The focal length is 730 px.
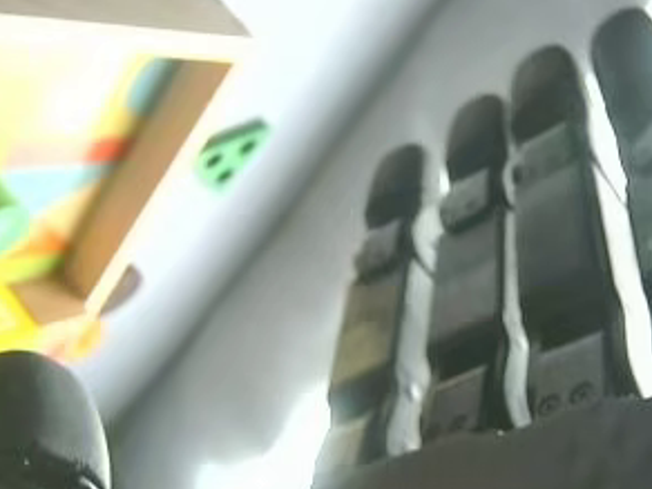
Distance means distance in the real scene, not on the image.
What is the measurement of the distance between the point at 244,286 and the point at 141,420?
181 millimetres

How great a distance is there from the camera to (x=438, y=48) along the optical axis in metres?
0.450

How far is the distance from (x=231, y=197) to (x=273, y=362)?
159 millimetres

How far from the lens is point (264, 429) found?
0.576m

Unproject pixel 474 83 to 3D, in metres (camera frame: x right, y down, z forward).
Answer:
(0.088, -0.094, 0.436)

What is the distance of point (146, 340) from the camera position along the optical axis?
0.545m

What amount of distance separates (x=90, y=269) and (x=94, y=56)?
0.121 metres

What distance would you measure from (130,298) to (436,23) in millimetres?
243

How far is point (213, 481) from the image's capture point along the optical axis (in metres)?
0.618

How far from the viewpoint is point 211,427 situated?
2.006ft

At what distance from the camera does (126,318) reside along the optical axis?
1.604 ft

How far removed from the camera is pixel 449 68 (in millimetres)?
446

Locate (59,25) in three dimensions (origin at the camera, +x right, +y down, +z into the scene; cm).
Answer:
(-7.5, -6.2, 23.3)

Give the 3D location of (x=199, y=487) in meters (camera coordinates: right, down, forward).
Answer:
(-0.106, 0.207, 0.630)

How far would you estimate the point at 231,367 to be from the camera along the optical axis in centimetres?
58.9

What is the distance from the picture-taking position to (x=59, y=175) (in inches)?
12.75
